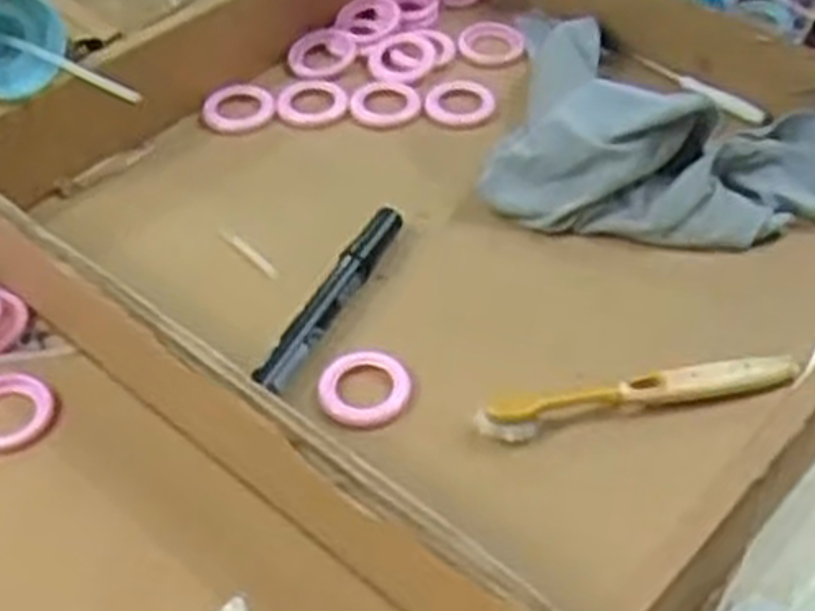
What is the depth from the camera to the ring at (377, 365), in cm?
50.5
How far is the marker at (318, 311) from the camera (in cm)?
53.8
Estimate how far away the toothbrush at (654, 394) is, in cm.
50.5
